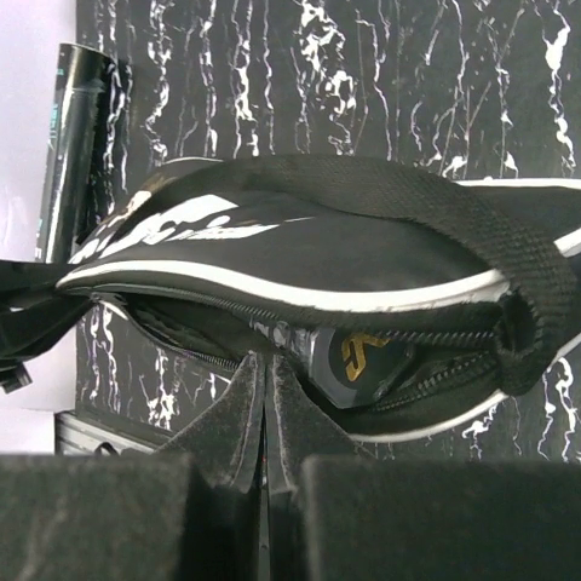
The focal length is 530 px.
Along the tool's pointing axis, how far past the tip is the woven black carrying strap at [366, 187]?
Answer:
4.7cm
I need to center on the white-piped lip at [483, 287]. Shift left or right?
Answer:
right
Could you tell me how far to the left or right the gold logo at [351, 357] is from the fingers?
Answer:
right 2.3cm
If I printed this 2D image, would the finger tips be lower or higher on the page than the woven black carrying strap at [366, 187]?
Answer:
lower
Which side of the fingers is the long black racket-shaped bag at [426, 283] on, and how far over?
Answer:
right 3.6cm
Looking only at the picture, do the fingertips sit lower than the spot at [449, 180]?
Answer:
yes
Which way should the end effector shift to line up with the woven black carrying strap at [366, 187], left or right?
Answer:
right
